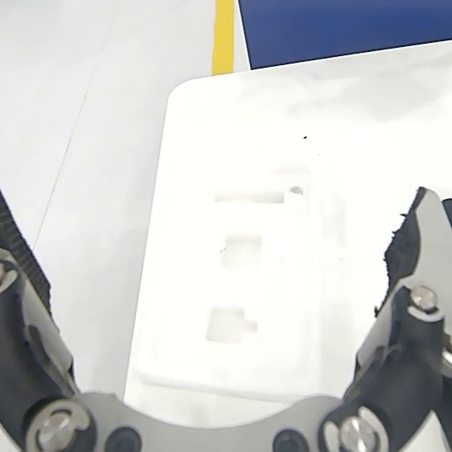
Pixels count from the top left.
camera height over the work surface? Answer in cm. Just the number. 47.0
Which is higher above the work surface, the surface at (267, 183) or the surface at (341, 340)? surface at (267, 183)
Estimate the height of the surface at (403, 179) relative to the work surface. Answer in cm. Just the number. 0.0
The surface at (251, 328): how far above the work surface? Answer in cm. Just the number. 3.1
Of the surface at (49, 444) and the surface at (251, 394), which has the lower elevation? surface at (251, 394)
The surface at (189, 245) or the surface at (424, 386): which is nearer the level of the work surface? surface at (189, 245)
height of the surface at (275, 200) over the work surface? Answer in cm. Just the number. 2.8
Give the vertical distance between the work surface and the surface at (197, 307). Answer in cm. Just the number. 2.9
